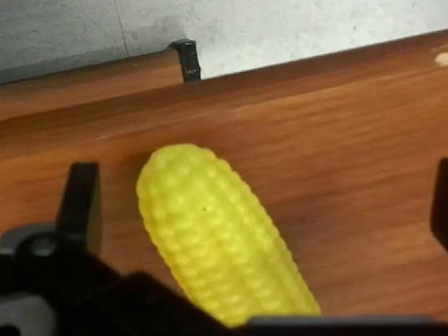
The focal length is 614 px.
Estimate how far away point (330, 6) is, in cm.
109.7
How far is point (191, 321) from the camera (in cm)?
8.7
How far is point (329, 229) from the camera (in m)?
0.22
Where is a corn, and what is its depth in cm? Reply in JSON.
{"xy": [218, 229], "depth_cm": 17.8}
